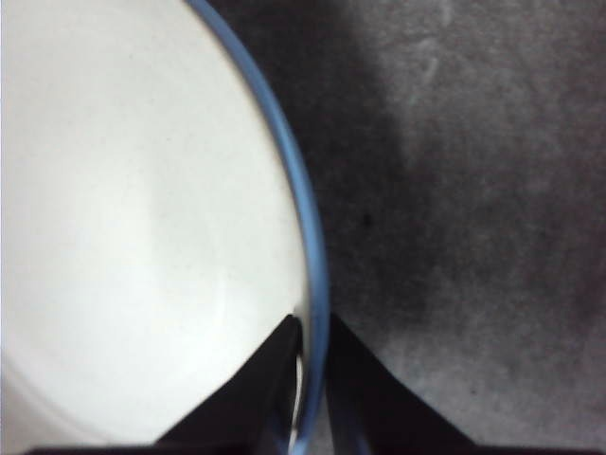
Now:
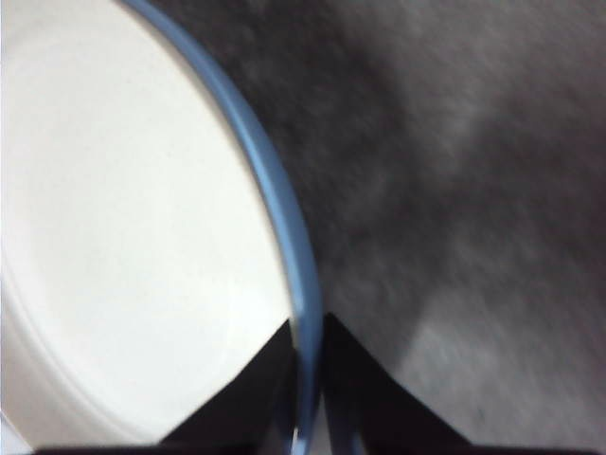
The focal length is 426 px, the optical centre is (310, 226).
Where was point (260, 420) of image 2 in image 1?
on the gripper
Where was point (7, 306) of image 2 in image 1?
out of view
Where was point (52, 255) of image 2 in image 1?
out of view
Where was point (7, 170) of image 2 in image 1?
out of view
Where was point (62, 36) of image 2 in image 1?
out of view
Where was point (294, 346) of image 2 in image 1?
on the gripper
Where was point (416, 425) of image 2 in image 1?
on the gripper
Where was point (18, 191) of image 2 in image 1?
out of view
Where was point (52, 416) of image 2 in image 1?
out of view
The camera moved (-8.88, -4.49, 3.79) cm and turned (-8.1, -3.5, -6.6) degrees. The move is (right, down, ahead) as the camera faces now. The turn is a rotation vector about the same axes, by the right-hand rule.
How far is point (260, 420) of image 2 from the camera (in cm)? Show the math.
In image 1: it moves with the camera, so can't triangulate
Estimated depth ≈ 7.2 cm
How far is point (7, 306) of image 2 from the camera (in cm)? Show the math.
In image 1: out of view, so can't triangulate
Estimated depth ≈ 20.1 cm
